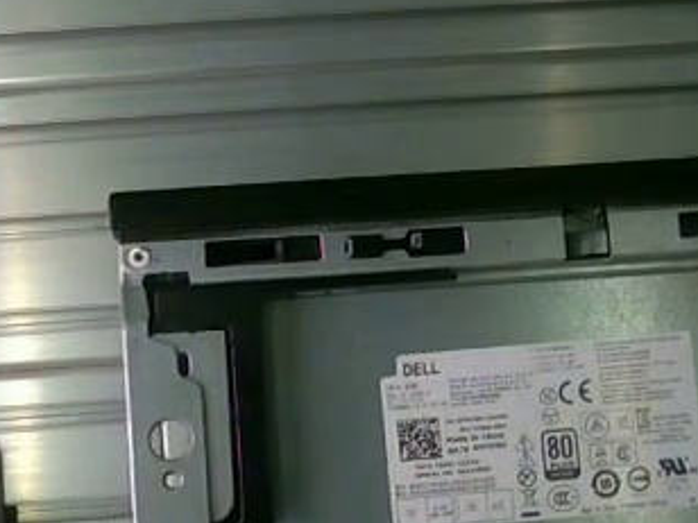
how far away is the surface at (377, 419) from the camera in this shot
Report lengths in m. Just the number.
0.216
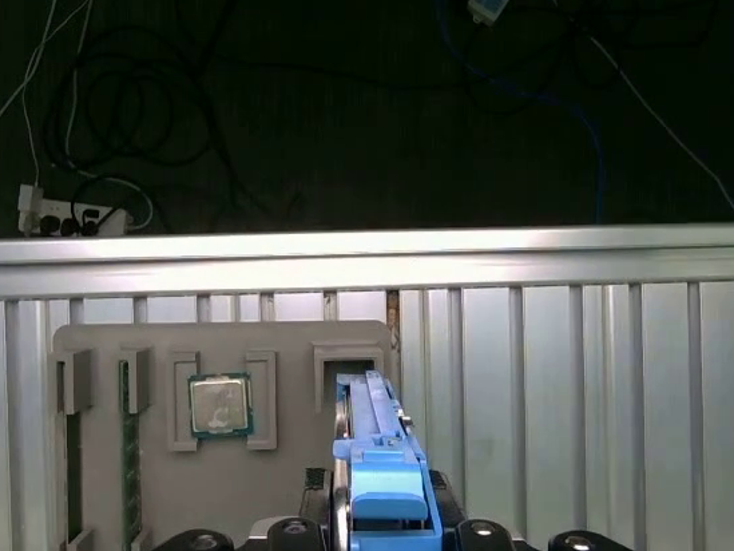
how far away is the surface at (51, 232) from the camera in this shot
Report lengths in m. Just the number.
1.093
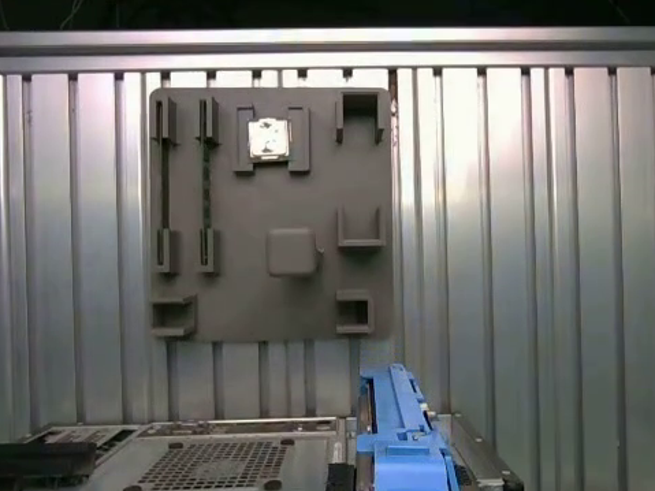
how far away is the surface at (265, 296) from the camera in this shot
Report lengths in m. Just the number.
0.466
